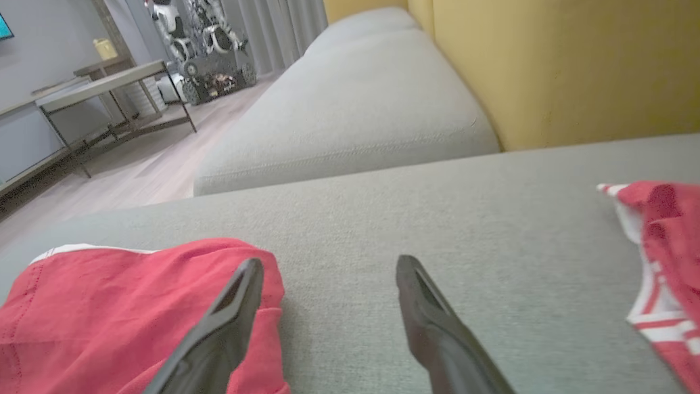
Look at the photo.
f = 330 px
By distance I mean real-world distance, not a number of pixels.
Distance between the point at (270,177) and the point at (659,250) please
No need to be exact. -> 50cm
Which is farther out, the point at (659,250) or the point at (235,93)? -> the point at (235,93)
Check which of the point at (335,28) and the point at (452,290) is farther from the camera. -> the point at (335,28)
